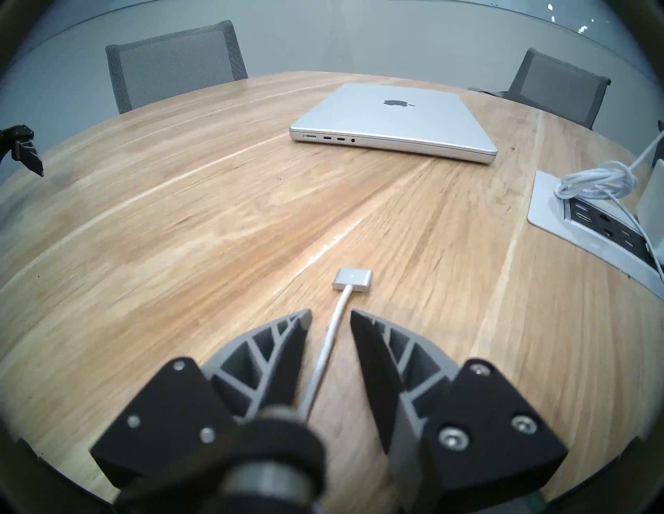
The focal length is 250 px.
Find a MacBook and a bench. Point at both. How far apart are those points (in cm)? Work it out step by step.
MacBook: at (395, 118), depth ≈ 29.6 cm
Bench: at (215, 229), depth ≈ 16.8 cm
Offset in the image plane ≈ 21.6 cm
Depth offset = 29.6 - 16.8 = 12.8 cm
Straight-line distance = √(offset in the image plane² + depth offset²) = √(21.6² + 12.8²) = 25.1 cm
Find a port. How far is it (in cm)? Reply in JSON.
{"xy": [310, 136], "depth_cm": 26.9}
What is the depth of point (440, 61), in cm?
186.8
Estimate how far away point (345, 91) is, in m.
0.41
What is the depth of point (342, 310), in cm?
11.9
